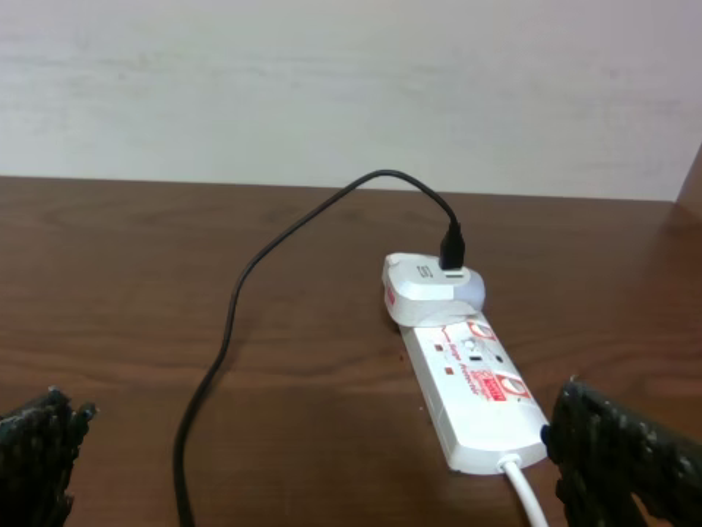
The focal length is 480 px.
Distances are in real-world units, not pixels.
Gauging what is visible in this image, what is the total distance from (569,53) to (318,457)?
1.773 feet

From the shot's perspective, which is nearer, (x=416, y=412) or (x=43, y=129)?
(x=416, y=412)

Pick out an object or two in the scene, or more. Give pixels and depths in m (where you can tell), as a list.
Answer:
- white socket strip [471,385]: 0.305 m
- black cable [233,315]

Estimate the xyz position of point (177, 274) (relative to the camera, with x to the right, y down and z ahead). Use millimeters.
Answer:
(-157, 10, 416)

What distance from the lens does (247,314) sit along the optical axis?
0.38m

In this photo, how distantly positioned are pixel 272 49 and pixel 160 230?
0.24 m

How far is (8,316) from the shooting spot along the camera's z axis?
1.121 ft

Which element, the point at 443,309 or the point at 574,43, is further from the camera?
the point at 574,43

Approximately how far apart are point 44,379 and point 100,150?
349 mm

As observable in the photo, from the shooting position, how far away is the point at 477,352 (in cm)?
33.3

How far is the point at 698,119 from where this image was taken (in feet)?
2.11

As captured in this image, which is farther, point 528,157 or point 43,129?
point 528,157

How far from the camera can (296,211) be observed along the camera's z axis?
0.54 metres

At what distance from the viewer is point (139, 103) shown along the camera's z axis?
0.53 metres

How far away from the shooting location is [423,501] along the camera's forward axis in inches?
10.28

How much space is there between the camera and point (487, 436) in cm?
27.5

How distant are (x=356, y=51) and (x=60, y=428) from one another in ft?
1.75

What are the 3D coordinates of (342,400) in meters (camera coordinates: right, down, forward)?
(-0.006, 0.090, 0.314)
